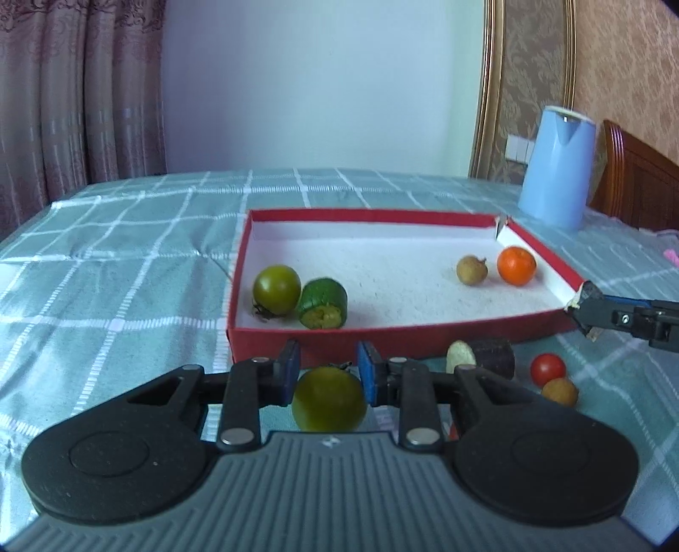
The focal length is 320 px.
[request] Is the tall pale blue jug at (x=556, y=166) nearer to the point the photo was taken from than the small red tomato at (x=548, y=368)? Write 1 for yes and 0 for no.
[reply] 0
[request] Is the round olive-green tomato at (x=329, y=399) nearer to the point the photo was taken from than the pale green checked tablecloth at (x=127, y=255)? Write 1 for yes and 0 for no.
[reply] 1
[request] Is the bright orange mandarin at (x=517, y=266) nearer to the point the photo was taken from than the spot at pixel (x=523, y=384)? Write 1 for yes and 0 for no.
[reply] 0
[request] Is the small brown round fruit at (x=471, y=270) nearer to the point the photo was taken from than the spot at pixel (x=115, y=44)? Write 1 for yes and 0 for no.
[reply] 1
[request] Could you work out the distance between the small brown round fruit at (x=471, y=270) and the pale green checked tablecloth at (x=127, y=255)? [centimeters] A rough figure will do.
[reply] About 34 cm.
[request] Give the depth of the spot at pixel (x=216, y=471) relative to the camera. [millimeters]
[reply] I'd say 48 mm.
